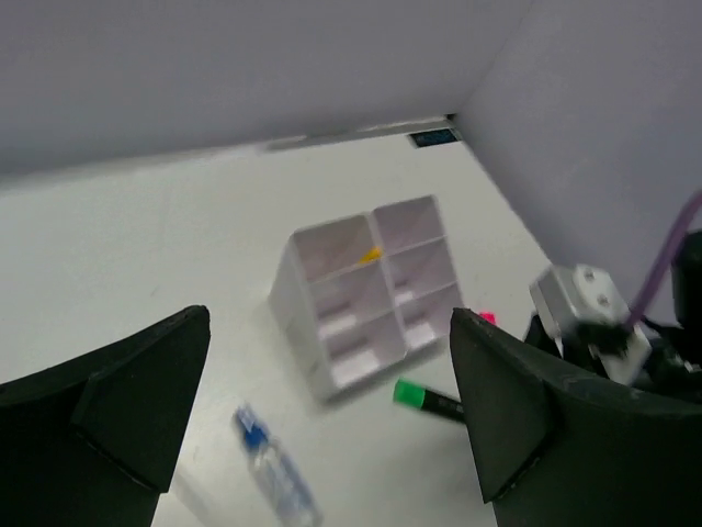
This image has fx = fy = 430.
Is the blue-capped bottle positioned less than 20 centimeters from the arm's fingertips? -> no
